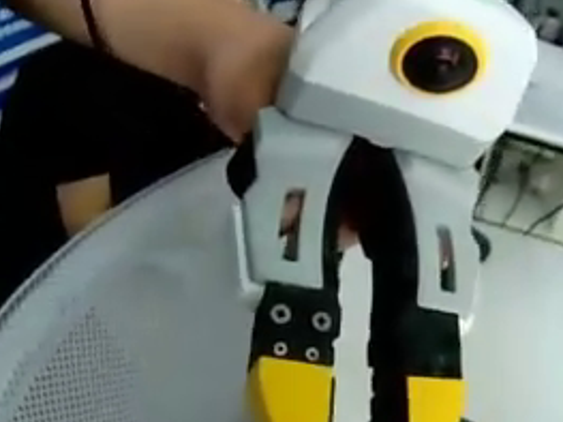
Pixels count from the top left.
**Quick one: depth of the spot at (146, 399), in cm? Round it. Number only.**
25

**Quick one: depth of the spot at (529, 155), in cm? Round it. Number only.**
239

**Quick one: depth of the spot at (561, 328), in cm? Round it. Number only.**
40

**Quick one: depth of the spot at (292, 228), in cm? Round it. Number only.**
14

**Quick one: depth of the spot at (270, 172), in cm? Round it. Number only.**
15

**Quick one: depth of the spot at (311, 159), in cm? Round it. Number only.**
15

